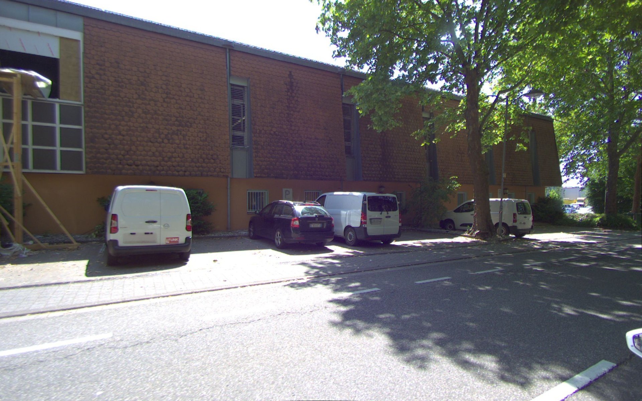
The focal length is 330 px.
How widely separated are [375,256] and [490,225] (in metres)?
7.93

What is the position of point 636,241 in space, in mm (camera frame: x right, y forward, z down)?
(13057, 13738, 1552)

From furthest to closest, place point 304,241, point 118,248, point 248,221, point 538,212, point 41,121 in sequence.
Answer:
1. point 538,212
2. point 248,221
3. point 41,121
4. point 304,241
5. point 118,248

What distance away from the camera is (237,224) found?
14.1m

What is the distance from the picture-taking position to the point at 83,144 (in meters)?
10.7

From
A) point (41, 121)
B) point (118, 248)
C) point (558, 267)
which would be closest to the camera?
point (118, 248)

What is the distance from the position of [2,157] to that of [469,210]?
1768 cm

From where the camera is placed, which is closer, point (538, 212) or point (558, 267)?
point (558, 267)

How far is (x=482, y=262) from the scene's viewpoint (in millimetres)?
8476

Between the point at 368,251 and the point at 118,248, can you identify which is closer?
the point at 118,248

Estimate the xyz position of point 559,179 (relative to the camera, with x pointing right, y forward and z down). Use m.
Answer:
(23.00, 32.06, -2.22)

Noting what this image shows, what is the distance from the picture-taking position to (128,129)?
1138 centimetres

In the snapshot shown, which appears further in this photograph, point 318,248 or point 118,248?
point 318,248

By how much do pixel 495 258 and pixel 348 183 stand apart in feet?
29.8

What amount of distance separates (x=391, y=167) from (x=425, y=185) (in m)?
2.05

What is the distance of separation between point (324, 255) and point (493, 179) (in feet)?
57.8

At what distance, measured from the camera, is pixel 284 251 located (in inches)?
386

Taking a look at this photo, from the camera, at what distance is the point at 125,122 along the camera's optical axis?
11367 millimetres

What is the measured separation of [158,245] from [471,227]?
12768 mm

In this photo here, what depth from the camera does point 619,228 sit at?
21.1 meters

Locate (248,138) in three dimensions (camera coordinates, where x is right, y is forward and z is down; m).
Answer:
(-3.17, 13.95, -2.64)

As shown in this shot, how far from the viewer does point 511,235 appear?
14018 mm

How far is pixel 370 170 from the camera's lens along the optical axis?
16.7 meters
